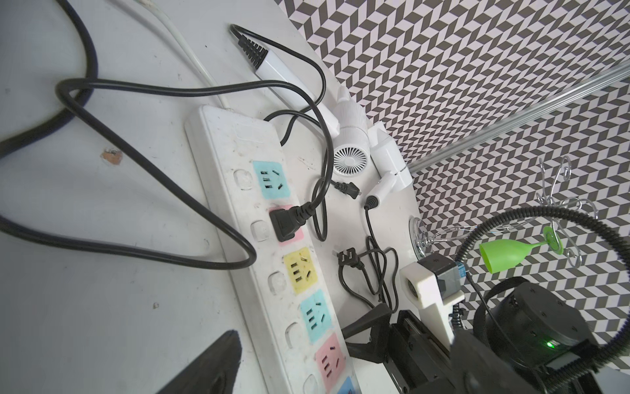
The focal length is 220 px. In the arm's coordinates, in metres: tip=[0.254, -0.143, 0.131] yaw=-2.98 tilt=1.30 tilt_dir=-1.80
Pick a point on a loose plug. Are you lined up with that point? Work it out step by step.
Loose plug: pixel (348, 259)
Going straight down, the gripper lands at: (198, 352)
Gap right in the picture ≈ 0.166 m
Gap up in the picture ≈ 0.118 m
Picture right, in the arm's axes = (cos(yaw), sin(yaw)) = (cos(-2.98), sin(-2.98)) = (-0.987, -0.161)
Picture up, in the arm's axes = (-sin(yaw), cos(yaw)) = (0.161, -0.987)
Move = gap right · picture right + gap up · picture up = 0.166 · (-0.987, -0.161) + 0.118 · (0.161, -0.987) = (-0.145, -0.143) m
New position = tip + move = (0.254, -0.143) + (-0.145, -0.143) = (0.109, -0.286) m
Length of the move = √((-0.145)² + (-0.143)²) = 0.204 m
Lined up (within 0.02 m)? 0.204 ≥ 0.02, so no
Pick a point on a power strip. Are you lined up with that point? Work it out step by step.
Power strip: pixel (221, 143)
Going straight down, the gripper lands at: (198, 352)
Gap right in the picture ≈ -0.047 m, ignoring height (the point only appears right of the landing spot because of the viewpoint)
Gap up in the picture ≈ 0.134 m
Picture right, in the arm's axes = (cos(yaw), sin(yaw)) = (cos(-2.98), sin(-2.98)) = (-0.987, -0.161)
Picture up, in the arm's axes = (-sin(yaw), cos(yaw)) = (0.161, -0.987)
Move = gap right · picture right + gap up · picture up = -0.047 · (-0.987, -0.161) + 0.134 · (0.161, -0.987) = (0.068, -0.125) m
New position = tip + move = (0.254, -0.143) + (0.068, -0.125) = (0.322, -0.268) m
Length of the move = √(0.068² + (-0.125)²) = 0.142 m
Lined up (within 0.02 m)? 0.142 ≥ 0.02, so no
